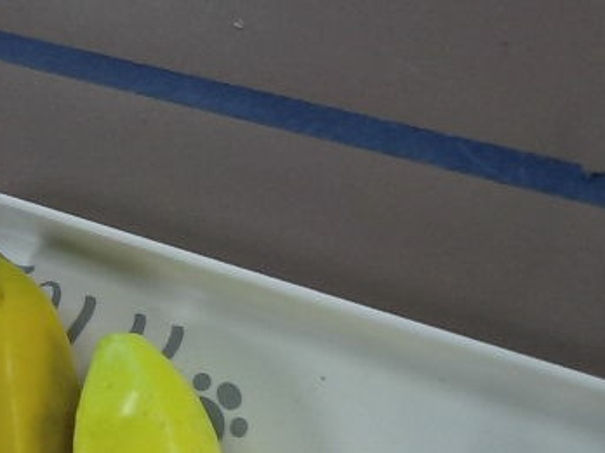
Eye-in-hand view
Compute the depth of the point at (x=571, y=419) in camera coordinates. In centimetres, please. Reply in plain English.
The point at (x=571, y=419) lies at roughly 19.5 centimetres from the camera.
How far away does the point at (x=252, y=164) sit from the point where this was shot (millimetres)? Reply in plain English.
From the lens, the point at (x=252, y=164) is about 233 millimetres away.
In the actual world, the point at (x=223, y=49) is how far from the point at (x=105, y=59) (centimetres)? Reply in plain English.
The point at (x=223, y=49) and the point at (x=105, y=59) are 3.9 centimetres apart.
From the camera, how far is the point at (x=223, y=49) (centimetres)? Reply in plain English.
The estimated depth of the point at (x=223, y=49) from the camera is 24.4 centimetres.
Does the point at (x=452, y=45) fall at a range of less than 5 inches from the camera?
No.
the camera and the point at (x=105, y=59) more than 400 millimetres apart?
No.
